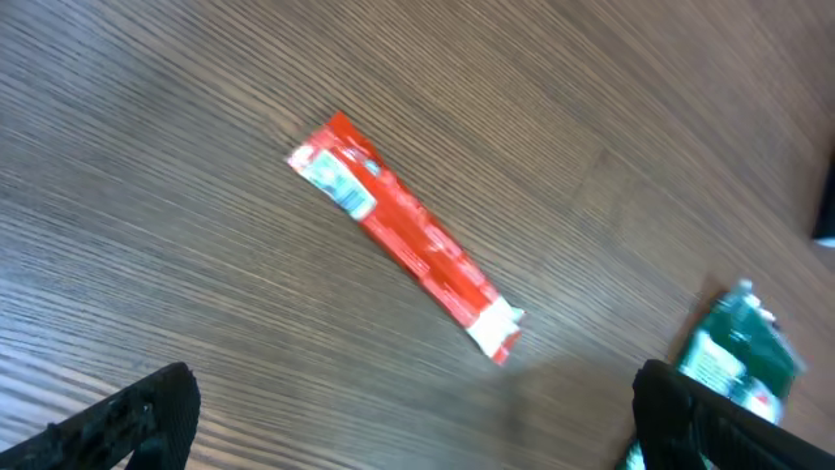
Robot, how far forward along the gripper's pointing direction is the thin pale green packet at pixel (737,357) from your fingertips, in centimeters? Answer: 17.6 cm
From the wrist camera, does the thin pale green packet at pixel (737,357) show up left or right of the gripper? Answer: right
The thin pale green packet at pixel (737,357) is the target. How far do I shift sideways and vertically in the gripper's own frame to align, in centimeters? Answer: 24.4 cm to the right / 15.1 cm down
